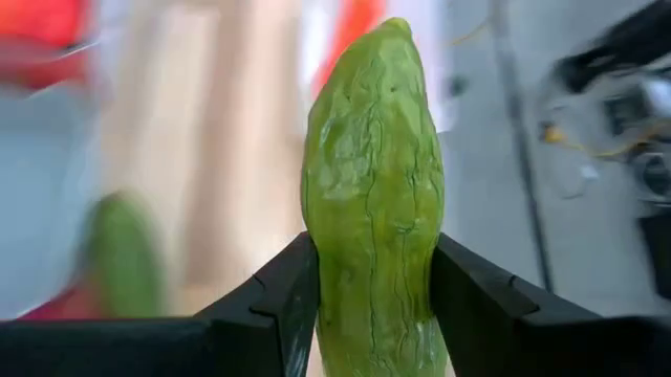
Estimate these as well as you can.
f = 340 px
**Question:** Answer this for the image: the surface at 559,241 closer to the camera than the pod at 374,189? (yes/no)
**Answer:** No.

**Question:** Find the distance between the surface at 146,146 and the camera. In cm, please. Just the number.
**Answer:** 29.2

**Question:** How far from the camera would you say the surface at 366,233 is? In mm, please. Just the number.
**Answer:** 91

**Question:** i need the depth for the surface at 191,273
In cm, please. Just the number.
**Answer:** 28.0

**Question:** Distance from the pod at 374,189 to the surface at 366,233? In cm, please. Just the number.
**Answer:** 1.2

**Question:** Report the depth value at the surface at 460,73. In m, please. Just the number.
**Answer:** 1.724

